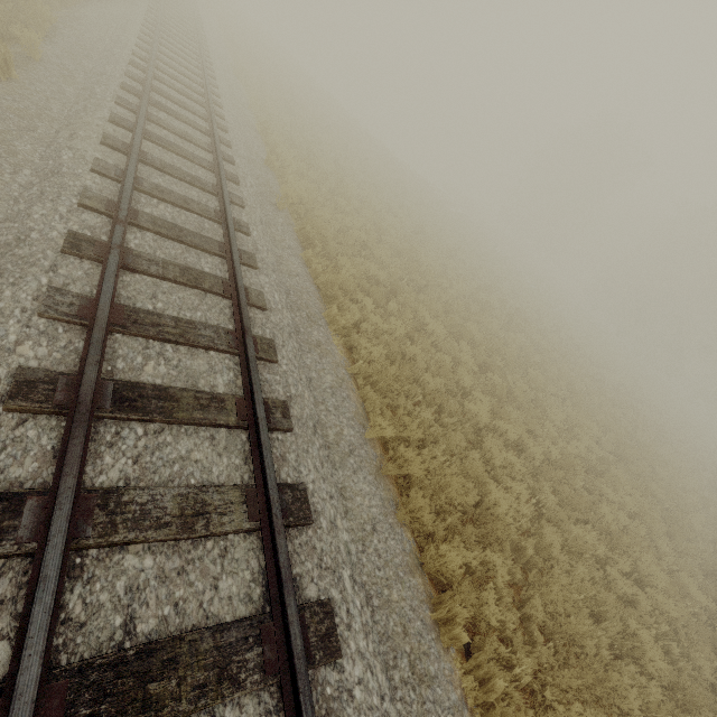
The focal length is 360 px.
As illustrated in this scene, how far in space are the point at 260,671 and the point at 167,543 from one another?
3.74ft

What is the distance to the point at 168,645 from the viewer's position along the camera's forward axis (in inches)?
93.3

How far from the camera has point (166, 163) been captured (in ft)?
22.2

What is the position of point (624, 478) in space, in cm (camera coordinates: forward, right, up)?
(1137, 844, -382)

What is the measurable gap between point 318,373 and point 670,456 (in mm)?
18978

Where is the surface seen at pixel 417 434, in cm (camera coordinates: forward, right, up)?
(589, 97, -124)

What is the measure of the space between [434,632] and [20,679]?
3478 mm

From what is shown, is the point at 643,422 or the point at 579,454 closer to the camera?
the point at 579,454

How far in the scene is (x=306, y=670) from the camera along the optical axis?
257cm

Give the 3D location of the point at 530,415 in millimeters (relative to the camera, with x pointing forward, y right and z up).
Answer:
(9914, 4756, -1565)

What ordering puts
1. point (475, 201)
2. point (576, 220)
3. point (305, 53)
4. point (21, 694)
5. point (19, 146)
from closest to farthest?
1. point (21, 694)
2. point (19, 146)
3. point (576, 220)
4. point (475, 201)
5. point (305, 53)

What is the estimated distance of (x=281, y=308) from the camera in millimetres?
5973

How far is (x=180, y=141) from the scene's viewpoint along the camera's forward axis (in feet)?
26.0

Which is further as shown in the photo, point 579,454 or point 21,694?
point 579,454

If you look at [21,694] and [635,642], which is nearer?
[21,694]

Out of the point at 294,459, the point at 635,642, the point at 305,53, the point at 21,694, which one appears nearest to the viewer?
the point at 21,694

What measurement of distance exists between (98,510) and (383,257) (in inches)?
405

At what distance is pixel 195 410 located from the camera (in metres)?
3.64

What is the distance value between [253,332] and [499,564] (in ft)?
16.0

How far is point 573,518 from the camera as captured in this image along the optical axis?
7.75m

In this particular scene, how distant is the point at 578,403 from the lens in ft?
46.2

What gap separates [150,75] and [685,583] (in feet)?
58.6
